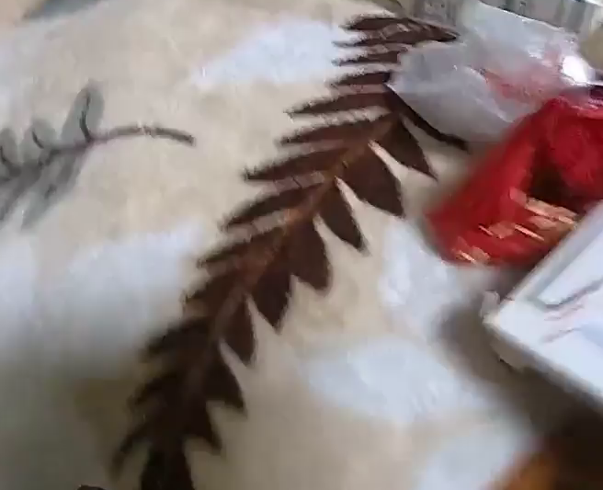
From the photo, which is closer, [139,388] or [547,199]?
[139,388]

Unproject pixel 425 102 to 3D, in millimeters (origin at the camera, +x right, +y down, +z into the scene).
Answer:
(39, -47, 178)

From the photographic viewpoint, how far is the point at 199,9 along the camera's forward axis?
8.01 inches

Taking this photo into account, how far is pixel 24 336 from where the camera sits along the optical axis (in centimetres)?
12.8

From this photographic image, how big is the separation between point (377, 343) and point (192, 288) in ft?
0.153

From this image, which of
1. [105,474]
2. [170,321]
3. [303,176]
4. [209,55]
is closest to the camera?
[105,474]

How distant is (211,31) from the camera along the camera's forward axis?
0.193m

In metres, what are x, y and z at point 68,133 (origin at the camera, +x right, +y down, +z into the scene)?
(-0.075, -0.037, 0.169)

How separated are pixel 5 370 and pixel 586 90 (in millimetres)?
178

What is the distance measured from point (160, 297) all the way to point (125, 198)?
34 millimetres

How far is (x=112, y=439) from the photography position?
0.113m

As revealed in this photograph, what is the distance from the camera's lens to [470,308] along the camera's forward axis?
139 millimetres

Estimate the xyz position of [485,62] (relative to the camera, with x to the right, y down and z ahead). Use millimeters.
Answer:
(57, -60, 170)

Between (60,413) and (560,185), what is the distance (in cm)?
14.1

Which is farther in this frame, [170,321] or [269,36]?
[269,36]

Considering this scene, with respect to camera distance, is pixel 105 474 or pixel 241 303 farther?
pixel 241 303

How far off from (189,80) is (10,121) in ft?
0.215

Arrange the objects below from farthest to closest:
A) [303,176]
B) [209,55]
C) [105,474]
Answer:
[209,55] → [303,176] → [105,474]

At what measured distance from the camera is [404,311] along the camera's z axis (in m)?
0.136

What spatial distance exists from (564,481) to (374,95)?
13.1 centimetres

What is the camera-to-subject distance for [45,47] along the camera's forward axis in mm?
200

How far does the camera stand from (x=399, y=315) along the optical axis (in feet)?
0.445

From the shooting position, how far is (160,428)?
115 mm
